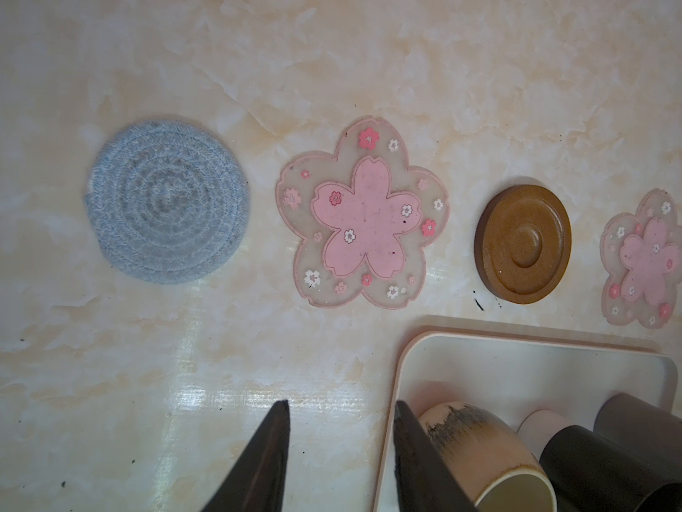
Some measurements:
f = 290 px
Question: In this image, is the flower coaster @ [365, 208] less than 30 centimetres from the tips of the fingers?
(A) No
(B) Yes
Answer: (B) Yes

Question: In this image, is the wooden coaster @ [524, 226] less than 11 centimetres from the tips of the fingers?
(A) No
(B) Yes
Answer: (A) No

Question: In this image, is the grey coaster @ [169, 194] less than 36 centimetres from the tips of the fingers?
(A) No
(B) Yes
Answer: (B) Yes

